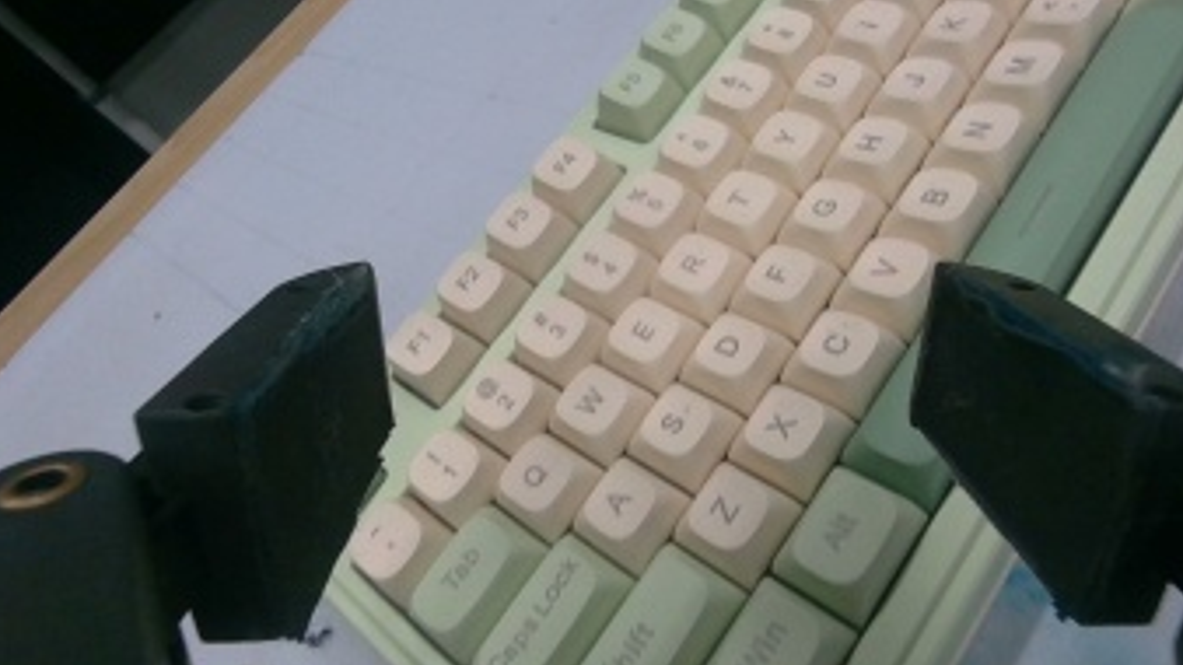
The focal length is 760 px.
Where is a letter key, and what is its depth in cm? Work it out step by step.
Pixel: (694, 362)
Edge pixels: (715, 396), (755, 326)
Size in the image = √((755 - 715)² + (396 - 326)²) = 81 px
True size ≈ 1.6 cm
Depth = focal length · true size / size in the image = 760 · 1.6 / 81 = 15.0 cm
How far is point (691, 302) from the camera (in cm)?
16.3
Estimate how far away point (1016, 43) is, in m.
0.16
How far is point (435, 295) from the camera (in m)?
0.19
